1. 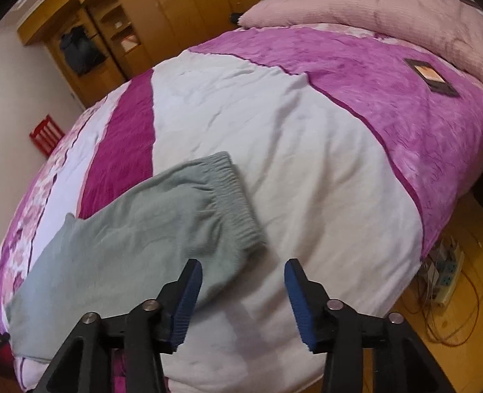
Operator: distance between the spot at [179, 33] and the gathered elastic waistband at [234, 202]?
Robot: 293.0 cm.
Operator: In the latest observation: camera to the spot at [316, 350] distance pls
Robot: 5.9 cm.
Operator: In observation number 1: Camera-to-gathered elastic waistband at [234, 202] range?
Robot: 17.6 cm.
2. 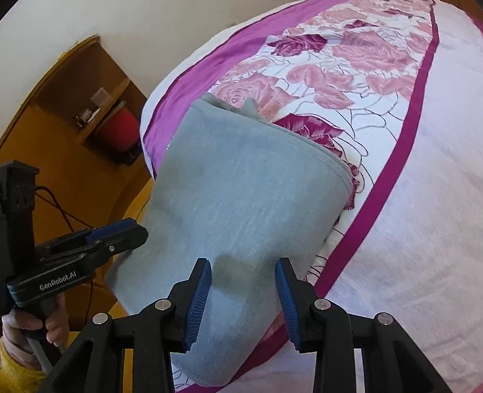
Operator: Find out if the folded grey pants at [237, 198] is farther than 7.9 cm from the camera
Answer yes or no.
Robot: Yes.
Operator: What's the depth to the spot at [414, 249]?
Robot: 11.1 cm.
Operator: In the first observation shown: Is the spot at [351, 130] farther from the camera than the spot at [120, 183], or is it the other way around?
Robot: The spot at [120, 183].
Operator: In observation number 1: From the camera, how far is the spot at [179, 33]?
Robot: 206.4 cm.
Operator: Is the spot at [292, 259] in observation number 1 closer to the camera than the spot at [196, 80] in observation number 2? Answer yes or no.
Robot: Yes.
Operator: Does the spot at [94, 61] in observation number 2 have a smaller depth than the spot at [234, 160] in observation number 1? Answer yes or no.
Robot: No.
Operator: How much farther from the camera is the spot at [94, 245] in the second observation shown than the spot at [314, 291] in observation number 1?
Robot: 5.8 cm.
